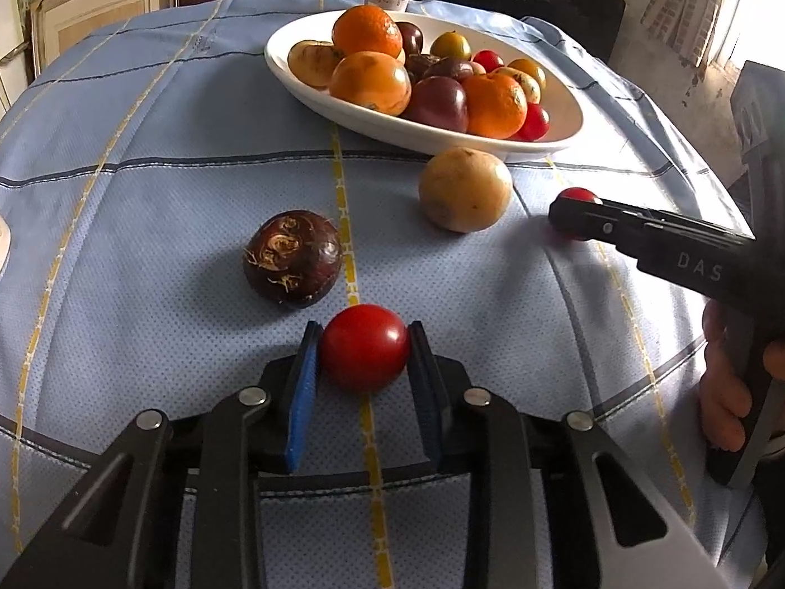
Would carrying the red tomato @ (363, 347) to the white oval bowl @ (369, 126) move it farther from the camera or closer to the camera?
farther
Camera directions only: what left/right, up/down and forward/back move takes the tan round fruit @ (465, 190) to the red tomato @ (363, 347)? (Unit: inches)
1.7 in to the left, 2.2 in down, 1.5 in back
is a 4 in opening between the fingers wide enough for the dark brown chestnut-like fruit @ (293, 258)?
yes
Considering only the image's vertical axis, to reach the white oval bowl @ (369, 126), which way does the dark brown chestnut-like fruit @ (293, 258) need to move?
up
relative to the tan round fruit @ (465, 190), is the dark brown chestnut-like fruit @ (293, 258) left or right in the picture?
left
Is the red tomato @ (363, 347) wider than 0.67 in in width?
yes
